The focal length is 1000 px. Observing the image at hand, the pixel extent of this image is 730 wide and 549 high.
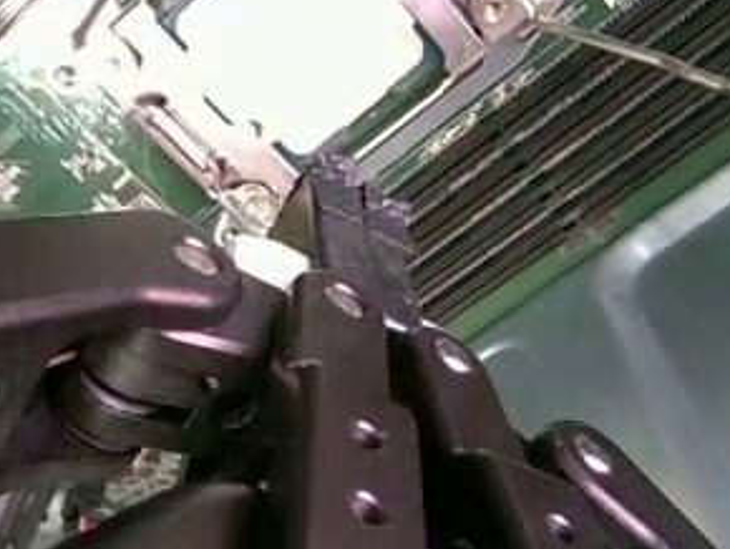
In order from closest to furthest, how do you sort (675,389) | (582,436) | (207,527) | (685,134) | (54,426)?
(207,527)
(54,426)
(582,436)
(675,389)
(685,134)

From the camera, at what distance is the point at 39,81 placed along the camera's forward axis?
0.737ft

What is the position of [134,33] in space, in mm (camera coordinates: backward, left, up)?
(-214, 50, 52)

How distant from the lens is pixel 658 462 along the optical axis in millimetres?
199

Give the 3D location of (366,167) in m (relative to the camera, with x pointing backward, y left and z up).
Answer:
(-0.236, 0.000, 0.025)

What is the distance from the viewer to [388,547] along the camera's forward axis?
0.079m

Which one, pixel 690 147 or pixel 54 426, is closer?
pixel 54 426

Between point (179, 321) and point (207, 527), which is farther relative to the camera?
point (179, 321)

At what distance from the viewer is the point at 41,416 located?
0.339ft

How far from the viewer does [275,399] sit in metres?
0.100

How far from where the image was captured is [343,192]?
0.522 ft

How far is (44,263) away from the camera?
0.312 feet

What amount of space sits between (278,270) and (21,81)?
12.4 cm

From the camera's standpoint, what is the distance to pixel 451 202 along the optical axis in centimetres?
24.3

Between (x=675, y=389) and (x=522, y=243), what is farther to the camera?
(x=522, y=243)

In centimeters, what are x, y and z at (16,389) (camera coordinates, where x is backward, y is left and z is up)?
(-9.3, 3.4, -1.1)

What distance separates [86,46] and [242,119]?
0.038 meters

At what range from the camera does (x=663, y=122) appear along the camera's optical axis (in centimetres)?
23.7

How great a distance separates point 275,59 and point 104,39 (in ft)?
0.124

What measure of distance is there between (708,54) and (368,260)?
125 millimetres

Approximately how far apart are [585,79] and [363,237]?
0.344ft

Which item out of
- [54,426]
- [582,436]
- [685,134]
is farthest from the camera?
[685,134]

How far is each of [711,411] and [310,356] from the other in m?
0.123
